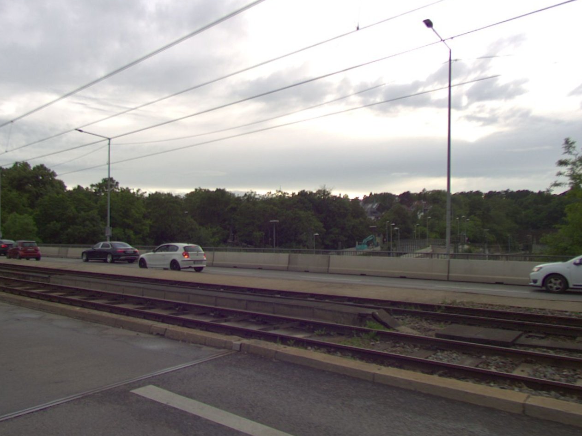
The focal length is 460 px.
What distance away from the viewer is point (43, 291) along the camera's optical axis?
14932 mm

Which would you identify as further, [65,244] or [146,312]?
[65,244]

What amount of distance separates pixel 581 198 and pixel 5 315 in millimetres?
23837

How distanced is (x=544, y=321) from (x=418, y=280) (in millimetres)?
11198

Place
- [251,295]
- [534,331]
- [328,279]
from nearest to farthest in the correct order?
[534,331] < [251,295] < [328,279]

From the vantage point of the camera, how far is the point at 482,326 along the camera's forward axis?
29.6 feet

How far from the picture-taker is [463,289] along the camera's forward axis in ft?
61.6

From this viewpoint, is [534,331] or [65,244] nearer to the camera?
[534,331]

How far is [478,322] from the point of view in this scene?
8.99 meters

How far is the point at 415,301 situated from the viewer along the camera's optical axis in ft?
42.1

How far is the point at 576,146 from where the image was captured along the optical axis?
22.2m

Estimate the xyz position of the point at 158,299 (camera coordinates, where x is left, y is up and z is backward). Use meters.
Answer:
(3.63, -2.16, -12.31)

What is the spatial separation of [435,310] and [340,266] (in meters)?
12.5

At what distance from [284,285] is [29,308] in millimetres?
10764

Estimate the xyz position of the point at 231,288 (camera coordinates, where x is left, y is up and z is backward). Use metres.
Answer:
(2.24, -2.52, -16.84)

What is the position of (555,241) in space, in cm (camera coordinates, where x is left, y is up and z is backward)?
(-1111, -101, -2039)

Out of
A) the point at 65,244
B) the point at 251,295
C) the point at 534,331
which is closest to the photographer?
the point at 534,331

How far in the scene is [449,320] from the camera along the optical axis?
35.0 feet

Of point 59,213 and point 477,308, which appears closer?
point 477,308

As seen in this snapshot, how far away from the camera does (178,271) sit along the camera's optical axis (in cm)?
2184

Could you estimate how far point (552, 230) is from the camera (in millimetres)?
20882

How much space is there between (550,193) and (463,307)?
13140 mm

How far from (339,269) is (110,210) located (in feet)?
209
